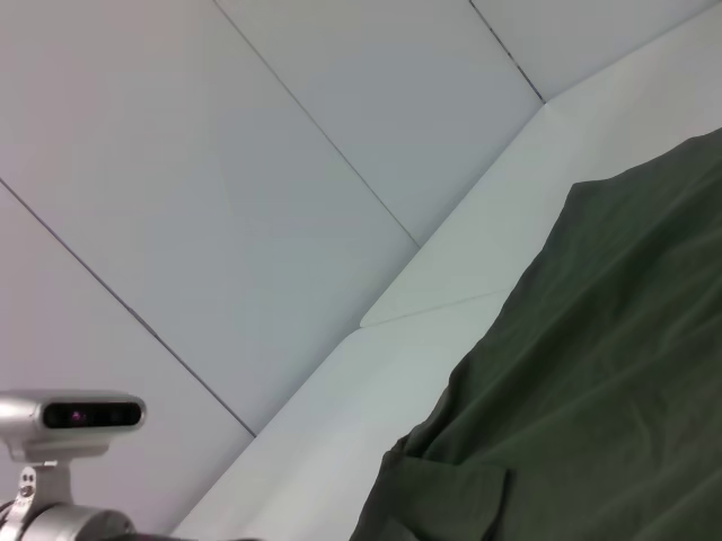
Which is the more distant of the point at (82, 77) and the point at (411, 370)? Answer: I'd go with the point at (82, 77).
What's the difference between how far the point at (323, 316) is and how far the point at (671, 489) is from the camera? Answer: by 0.650m
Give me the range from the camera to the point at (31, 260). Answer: Maybe 0.805m.
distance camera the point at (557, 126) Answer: Maybe 1.038m.
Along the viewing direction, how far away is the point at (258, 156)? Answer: About 0.962m.
